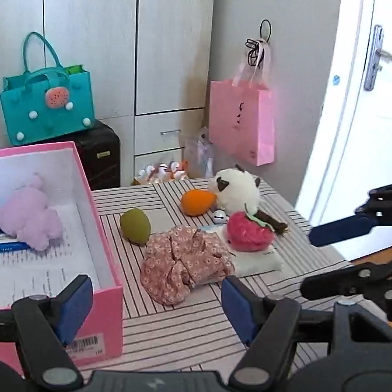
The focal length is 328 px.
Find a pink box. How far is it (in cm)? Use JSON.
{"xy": [108, 317], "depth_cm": 24.2}
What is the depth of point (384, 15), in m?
0.66
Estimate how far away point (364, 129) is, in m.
0.88
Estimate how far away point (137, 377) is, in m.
0.06
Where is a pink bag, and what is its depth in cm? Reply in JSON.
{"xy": [242, 124], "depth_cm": 105.8}
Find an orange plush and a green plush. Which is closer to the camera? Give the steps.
Orange plush: at (196, 202), depth ≈ 47.6 cm
Green plush: at (135, 225), depth ≈ 42.2 cm
Compare the depths: 42.2 < 47.6
Closer: green plush
